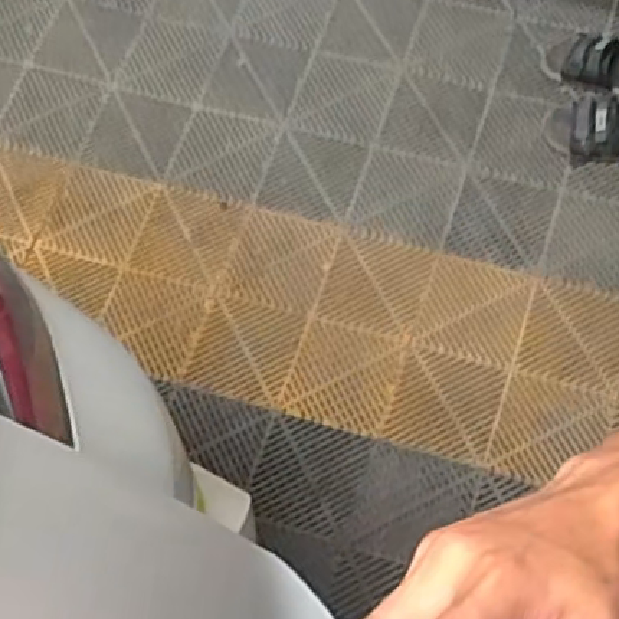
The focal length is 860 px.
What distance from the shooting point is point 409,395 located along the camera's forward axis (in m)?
1.492

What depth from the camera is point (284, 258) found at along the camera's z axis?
5.439 feet

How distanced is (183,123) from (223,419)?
2.070ft

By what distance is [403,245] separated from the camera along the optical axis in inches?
63.27

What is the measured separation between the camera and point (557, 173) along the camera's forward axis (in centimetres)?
158.3

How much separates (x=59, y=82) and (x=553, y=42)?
0.993 metres

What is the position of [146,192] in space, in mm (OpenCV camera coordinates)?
(-312, -223, 1759)

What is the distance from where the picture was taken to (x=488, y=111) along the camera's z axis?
1667 millimetres

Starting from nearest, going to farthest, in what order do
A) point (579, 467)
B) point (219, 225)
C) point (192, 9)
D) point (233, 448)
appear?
1. point (579, 467)
2. point (233, 448)
3. point (219, 225)
4. point (192, 9)

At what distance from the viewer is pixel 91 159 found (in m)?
1.800

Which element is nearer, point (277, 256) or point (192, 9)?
point (277, 256)

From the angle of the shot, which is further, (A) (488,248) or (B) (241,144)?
(B) (241,144)

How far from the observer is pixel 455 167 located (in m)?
1.633

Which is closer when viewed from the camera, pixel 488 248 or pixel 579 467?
pixel 579 467

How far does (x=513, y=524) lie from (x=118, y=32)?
174.5 centimetres

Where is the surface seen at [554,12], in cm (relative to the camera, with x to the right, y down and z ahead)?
(49.1, -58.7, 171.8)

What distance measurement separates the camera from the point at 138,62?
1.865 meters

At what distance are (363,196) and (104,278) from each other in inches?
20.24

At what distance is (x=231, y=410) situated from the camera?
1550mm

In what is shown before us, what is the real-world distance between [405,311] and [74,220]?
26.61 inches

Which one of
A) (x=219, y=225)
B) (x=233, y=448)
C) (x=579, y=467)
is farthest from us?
(x=219, y=225)

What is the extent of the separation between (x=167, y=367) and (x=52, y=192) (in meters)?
0.443

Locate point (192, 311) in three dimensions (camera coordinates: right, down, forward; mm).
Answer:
(-213, 8, 1642)
